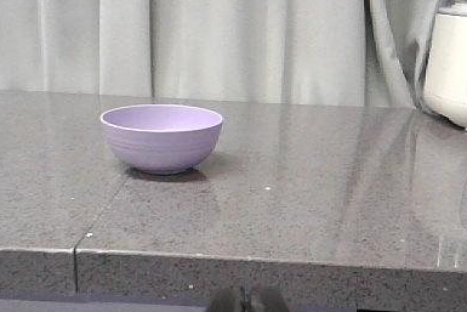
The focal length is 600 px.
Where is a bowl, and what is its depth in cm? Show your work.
Position in the image: (164, 140)
Opposite edges: (107, 139), (217, 139)
Size in pixels = 217 − 107 = 110 px
Physical size ≈ 11.5 cm
Depth = focal length × physical size / size in pixels = 600 × 11.5 / 110 = 62.7 cm
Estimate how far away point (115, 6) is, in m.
1.032
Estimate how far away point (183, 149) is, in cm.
62.0
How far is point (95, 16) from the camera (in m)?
1.058
